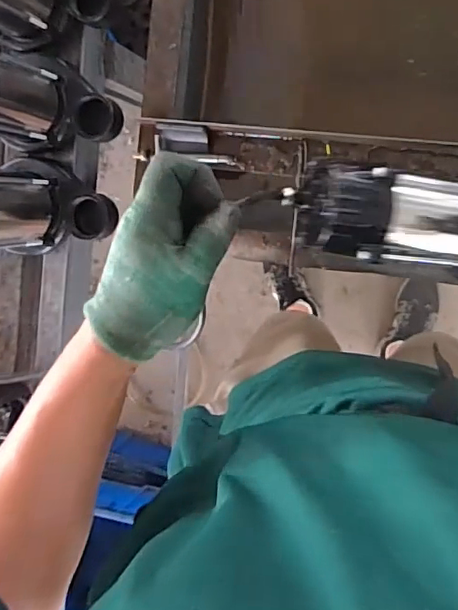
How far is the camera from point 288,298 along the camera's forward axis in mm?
1289

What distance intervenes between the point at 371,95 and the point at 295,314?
389 millimetres

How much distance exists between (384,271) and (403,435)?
0.940 feet

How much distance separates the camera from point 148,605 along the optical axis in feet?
0.843

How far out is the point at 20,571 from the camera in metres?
0.363

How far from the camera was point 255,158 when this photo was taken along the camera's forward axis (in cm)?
58.9

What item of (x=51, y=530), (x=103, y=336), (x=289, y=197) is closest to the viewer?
(x=103, y=336)

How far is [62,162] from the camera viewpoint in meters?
0.653

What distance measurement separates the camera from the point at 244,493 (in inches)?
12.79

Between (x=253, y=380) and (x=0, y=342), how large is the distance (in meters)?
0.346

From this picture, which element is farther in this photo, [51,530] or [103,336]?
[51,530]

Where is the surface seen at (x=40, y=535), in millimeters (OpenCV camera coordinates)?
(-117, 141, 373)

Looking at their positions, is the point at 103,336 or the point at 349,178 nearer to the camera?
the point at 103,336

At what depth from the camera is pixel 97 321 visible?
347mm

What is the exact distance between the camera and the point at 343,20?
28.64 inches

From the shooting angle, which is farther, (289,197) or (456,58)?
(456,58)

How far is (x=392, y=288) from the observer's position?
4.244 ft

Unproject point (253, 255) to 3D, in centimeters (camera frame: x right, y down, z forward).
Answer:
(3.3, -6.5, 61.3)

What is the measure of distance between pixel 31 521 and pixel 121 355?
0.384 ft

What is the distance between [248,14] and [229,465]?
0.673 meters

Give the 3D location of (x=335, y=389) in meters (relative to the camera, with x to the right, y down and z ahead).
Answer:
(0.098, 0.070, 0.461)

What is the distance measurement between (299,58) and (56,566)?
715 millimetres

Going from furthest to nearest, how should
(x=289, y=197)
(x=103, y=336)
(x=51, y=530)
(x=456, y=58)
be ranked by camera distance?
(x=456, y=58) → (x=289, y=197) → (x=51, y=530) → (x=103, y=336)
